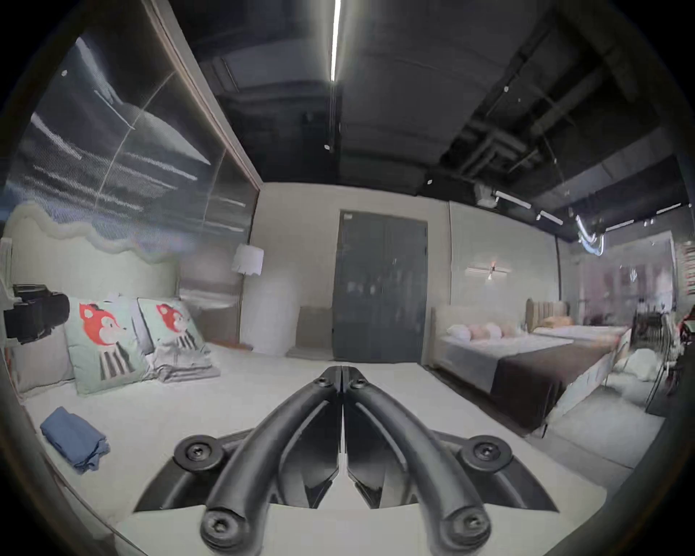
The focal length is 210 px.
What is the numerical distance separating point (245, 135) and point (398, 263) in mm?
3620

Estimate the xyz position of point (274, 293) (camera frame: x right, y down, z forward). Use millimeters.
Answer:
(-1074, 213, 2890)

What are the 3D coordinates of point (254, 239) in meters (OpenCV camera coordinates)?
(-1.452, -0.613, 2.962)

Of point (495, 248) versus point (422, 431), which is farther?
point (495, 248)

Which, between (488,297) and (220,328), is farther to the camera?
(488,297)

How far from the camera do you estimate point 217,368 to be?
869 mm

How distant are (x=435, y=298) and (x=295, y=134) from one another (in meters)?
3.709

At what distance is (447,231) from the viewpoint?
320.3 centimetres

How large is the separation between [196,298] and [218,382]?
1387 millimetres

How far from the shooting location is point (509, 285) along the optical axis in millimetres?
3180

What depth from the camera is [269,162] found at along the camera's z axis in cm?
313.3

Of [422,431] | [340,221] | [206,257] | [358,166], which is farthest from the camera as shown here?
[340,221]

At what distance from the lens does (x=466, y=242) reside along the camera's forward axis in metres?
3.190

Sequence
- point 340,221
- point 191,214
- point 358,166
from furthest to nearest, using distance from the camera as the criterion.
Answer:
point 340,221 > point 358,166 > point 191,214

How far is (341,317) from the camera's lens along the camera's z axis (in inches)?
115.97

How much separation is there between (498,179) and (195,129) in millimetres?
5127

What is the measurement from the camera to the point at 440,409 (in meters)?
0.699

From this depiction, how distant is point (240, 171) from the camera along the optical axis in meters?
2.311

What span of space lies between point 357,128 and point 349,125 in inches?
3.98

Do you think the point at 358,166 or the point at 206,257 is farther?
the point at 358,166

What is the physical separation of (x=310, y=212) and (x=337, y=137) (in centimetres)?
128.0

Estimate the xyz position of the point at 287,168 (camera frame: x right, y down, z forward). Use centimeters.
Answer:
(-103.5, -191.0, 313.4)

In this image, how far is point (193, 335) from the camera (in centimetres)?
100.4
